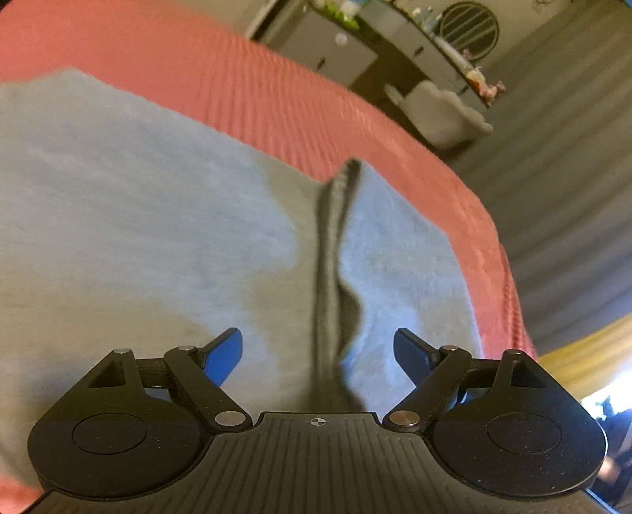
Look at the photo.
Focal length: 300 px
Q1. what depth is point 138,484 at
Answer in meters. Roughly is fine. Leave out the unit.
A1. 0.04

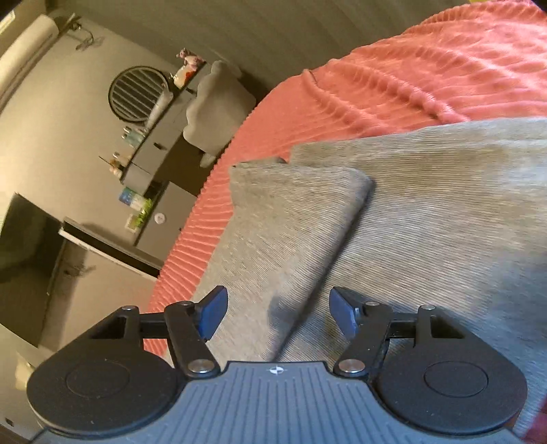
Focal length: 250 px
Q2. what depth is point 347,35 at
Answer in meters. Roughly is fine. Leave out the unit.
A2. 0.72

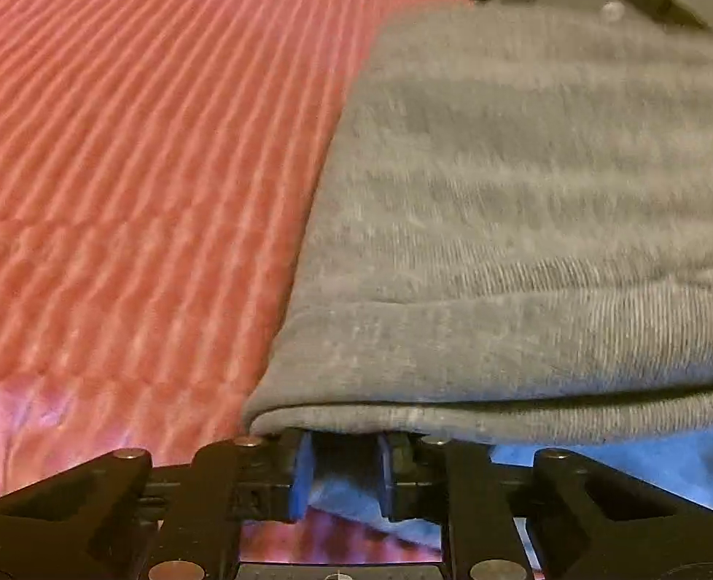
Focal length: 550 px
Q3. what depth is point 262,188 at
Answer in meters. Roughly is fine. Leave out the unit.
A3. 0.25

